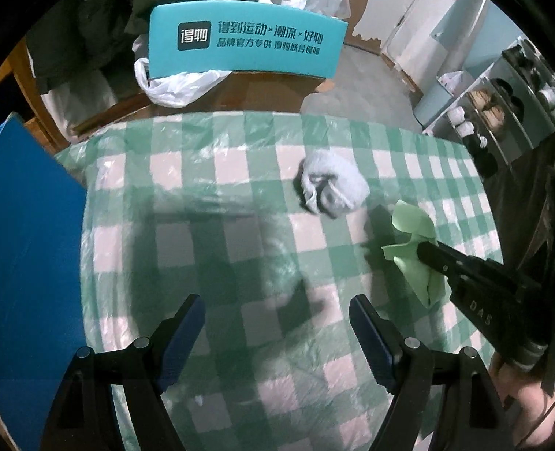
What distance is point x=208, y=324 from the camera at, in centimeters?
roughly 15.0 cm
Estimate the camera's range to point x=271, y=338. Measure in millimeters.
roughly 161 mm
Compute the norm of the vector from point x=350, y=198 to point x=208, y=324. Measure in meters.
roughly 0.145 m
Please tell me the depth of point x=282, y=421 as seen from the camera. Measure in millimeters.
roughly 135 mm
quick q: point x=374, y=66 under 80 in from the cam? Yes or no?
yes
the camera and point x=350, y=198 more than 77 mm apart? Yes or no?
yes
